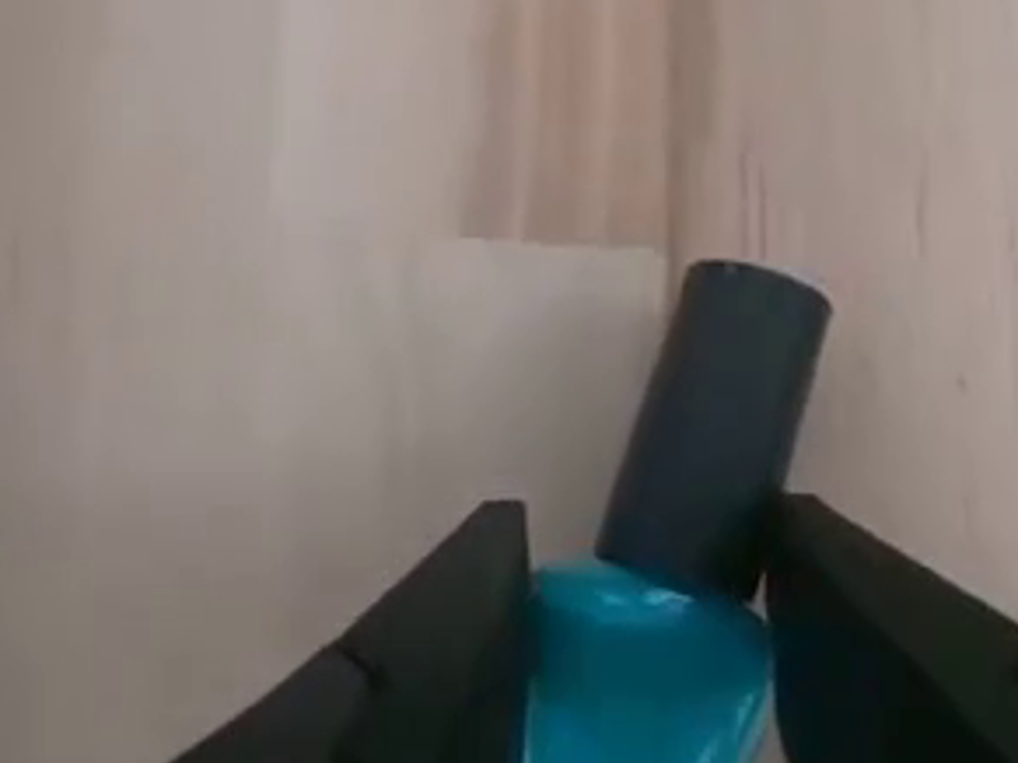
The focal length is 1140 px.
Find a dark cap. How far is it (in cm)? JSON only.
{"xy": [711, 418], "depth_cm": 9.7}
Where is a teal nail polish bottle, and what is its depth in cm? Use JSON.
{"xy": [648, 715], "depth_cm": 9.0}
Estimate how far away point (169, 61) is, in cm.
11.4
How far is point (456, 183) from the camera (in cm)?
11.5
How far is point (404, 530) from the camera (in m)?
0.110
